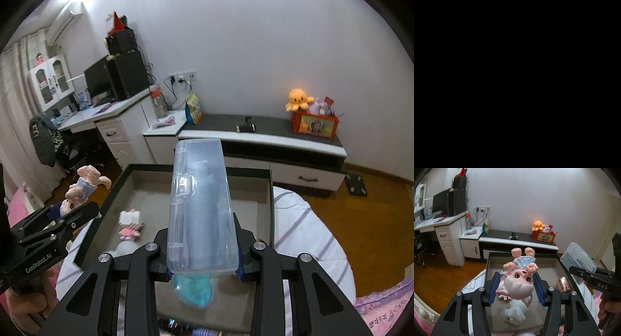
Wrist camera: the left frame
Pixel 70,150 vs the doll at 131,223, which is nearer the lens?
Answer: Looks like the doll at 131,223.
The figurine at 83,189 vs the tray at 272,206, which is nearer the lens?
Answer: Looks like the figurine.
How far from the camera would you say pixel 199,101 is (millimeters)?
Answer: That's 1224mm.
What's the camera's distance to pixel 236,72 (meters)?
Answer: About 0.956m.
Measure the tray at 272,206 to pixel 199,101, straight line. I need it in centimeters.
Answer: Somewhere around 123.4cm.
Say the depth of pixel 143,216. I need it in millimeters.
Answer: Close to 280mm.
